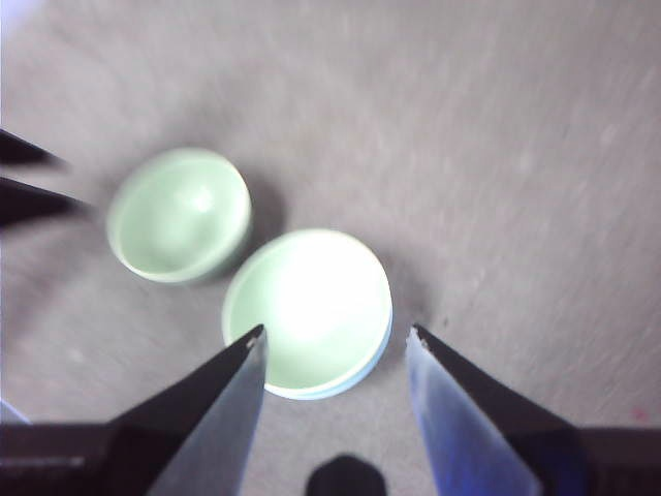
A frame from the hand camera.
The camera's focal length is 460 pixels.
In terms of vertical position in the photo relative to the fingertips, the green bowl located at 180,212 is further up.
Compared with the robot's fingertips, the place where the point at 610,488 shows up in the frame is lower.
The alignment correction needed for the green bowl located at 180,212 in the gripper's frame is 165 millimetres left and 71 millimetres down.
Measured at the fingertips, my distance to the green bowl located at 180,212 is 397 millimetres.
